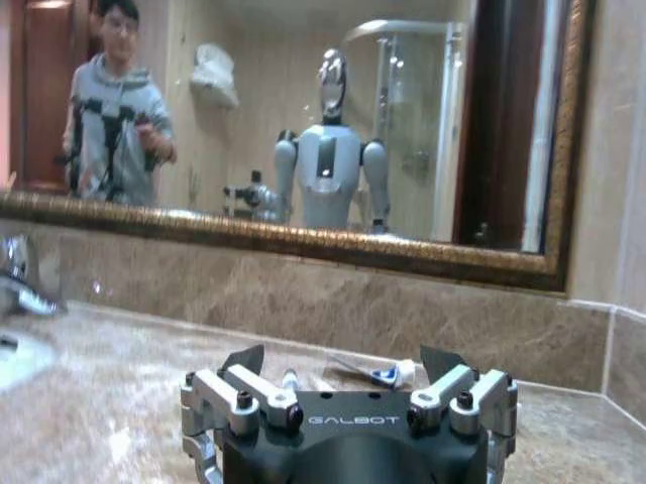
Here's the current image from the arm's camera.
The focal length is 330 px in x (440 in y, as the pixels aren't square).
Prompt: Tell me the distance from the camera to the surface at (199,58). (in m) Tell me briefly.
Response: Around 2.14 m.

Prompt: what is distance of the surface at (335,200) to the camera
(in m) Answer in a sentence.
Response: The surface at (335,200) sits about 1.36 m away.

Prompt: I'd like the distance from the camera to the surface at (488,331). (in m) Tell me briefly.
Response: Looks like 0.60 m.

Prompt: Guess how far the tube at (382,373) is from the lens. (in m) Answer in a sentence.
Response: The camera is 0.55 m from the tube at (382,373).

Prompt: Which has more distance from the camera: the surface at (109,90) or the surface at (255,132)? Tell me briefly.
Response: The surface at (255,132), I'd say.

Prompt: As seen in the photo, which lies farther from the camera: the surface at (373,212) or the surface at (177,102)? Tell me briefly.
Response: Probably the surface at (177,102).

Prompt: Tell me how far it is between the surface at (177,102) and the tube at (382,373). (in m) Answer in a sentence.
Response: I'd say 1.91 m.

